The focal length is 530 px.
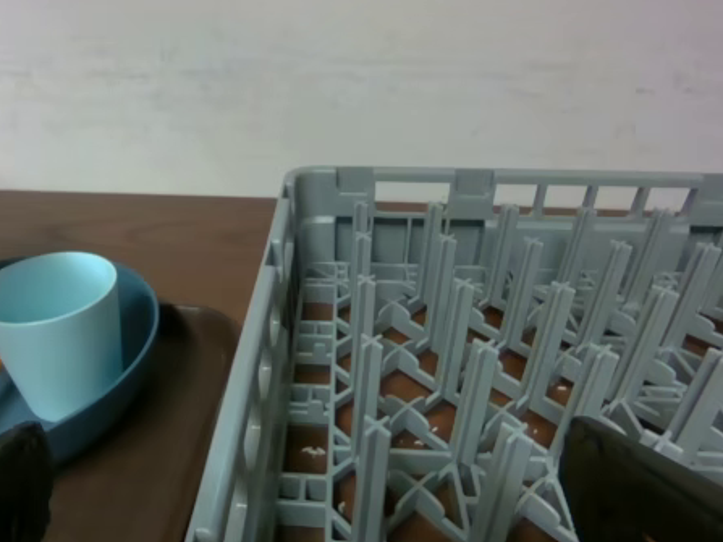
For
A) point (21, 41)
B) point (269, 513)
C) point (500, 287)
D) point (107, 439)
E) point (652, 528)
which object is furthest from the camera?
point (21, 41)

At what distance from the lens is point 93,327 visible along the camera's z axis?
0.871ft

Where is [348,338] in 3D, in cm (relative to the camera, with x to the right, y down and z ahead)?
(-1.0, 4.8, 37.2)

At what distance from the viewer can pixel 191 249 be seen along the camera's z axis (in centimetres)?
49.4

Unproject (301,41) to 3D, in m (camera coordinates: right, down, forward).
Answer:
(-0.062, -0.233, 0.529)

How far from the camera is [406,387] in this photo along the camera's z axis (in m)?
0.344

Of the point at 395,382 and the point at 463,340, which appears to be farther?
the point at 395,382

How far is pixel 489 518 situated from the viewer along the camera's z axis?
227 mm

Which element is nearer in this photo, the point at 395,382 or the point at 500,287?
the point at 395,382

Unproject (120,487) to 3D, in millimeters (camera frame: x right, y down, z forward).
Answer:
(-129, 116, 266)

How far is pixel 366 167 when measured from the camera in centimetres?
42.3

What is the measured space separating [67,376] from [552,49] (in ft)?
1.699

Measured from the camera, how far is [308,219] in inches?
17.28

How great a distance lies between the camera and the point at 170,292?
0.431 metres

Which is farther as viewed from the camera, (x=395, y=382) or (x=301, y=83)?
(x=301, y=83)

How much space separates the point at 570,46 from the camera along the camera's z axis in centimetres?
53.8

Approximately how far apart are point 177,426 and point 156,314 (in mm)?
70

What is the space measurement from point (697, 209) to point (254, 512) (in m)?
0.409

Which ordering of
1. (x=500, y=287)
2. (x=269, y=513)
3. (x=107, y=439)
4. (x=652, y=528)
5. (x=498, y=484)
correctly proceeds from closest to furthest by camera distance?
(x=652, y=528), (x=498, y=484), (x=269, y=513), (x=107, y=439), (x=500, y=287)

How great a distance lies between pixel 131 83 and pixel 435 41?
0.323 metres

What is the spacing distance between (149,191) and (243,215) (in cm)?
13.3

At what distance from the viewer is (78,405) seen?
28.9 centimetres

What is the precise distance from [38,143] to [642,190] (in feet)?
2.030
